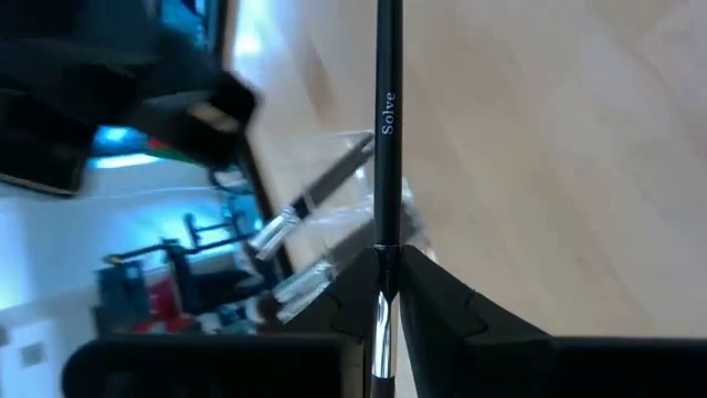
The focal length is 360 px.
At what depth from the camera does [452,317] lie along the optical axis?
0.064 meters

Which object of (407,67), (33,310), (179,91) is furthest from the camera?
(33,310)

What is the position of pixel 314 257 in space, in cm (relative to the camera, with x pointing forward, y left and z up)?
(46.6, 5.6, -7.0)

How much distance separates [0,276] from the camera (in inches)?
100.19

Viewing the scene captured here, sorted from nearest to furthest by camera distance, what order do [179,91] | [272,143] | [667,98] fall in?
[667,98]
[179,91]
[272,143]

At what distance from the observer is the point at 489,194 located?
0.656 ft

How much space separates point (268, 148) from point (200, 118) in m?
0.320

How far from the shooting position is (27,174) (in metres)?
0.181

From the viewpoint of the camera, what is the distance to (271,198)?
57.4 cm

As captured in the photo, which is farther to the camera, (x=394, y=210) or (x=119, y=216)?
(x=119, y=216)

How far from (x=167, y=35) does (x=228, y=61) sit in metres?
0.483

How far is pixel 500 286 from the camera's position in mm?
207

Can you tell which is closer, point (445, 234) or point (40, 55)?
point (40, 55)

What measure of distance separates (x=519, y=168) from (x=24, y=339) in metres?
3.492

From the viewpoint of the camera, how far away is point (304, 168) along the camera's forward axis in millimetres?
427

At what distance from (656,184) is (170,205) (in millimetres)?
3526

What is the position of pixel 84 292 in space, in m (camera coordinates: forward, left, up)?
(2.715, 2.089, -0.684)

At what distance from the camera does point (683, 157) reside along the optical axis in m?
0.125

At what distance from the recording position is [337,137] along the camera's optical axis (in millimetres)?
341

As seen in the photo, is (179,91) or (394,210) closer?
(394,210)

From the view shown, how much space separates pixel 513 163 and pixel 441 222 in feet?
0.230

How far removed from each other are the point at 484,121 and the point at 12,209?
3659mm

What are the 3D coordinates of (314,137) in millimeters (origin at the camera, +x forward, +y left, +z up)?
(387, 46, 71)
